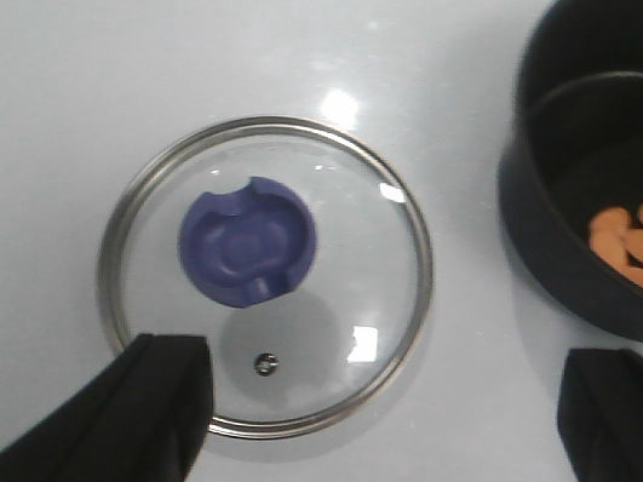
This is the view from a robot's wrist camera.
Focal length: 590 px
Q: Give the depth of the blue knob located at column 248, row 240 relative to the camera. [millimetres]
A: roughly 271 millimetres
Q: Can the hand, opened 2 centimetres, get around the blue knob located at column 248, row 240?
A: no
